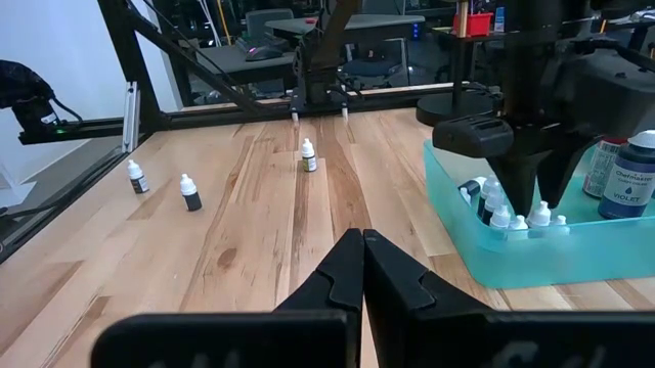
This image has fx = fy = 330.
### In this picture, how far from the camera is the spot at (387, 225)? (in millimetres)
around 367 mm

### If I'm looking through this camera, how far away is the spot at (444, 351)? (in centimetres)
around 4.6 cm

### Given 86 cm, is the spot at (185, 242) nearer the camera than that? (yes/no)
yes

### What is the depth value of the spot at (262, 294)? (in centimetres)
around 29.2 cm

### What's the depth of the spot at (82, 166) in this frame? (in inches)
around 25.1 in

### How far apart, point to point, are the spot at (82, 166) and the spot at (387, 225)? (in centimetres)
around 61.3 cm

